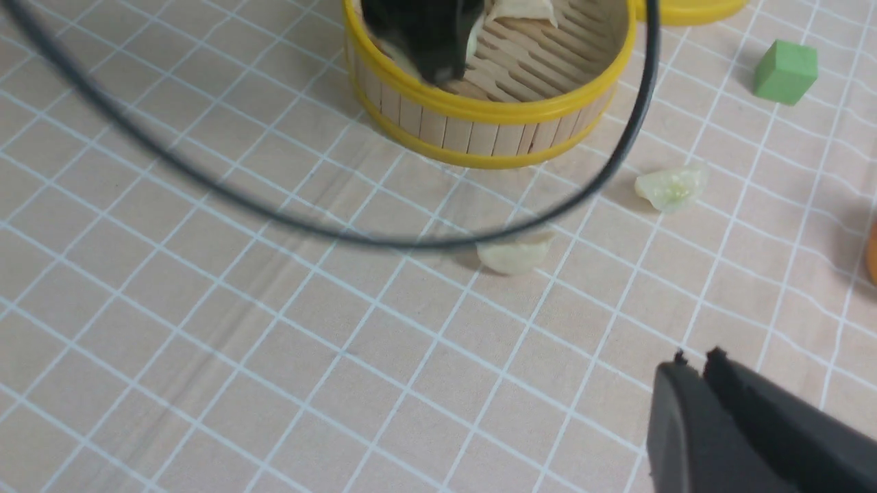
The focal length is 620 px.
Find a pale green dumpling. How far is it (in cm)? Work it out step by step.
Location: (671, 189)
Edge pixels: (669, 169), (678, 209)
Apparent size = sqrt((678 - 669)^2 + (209 - 169)^2) = 41 px
Physical size: about 3.2 cm
Distance from the camera = focal length * physical size / apparent size = 620 * 3.2 / 41 = 48.4 cm
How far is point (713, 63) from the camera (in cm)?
54.8
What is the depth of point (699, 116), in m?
0.518
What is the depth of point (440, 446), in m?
0.378
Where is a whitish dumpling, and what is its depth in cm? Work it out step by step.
Location: (512, 257)
Edge pixels: (482, 262), (548, 249)
Apparent size = sqrt((548 - 482)^2 + (262 - 249)^2) = 67 px
Physical size: about 5.0 cm
Distance from the camera = focal length * physical size / apparent size = 620 * 5.0 / 67 = 46.3 cm
